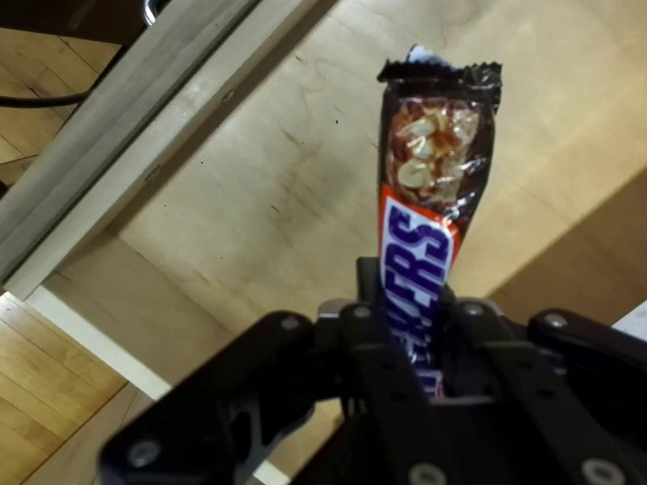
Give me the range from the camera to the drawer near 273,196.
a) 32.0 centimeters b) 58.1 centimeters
a
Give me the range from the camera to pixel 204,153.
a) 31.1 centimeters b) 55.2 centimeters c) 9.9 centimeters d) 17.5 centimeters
a
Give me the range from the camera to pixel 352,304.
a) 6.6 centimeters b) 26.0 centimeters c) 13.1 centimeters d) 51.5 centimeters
c
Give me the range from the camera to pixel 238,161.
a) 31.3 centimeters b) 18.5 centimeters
a
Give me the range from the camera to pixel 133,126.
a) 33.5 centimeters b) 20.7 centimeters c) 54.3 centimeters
b
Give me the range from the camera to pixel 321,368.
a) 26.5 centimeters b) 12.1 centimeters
b
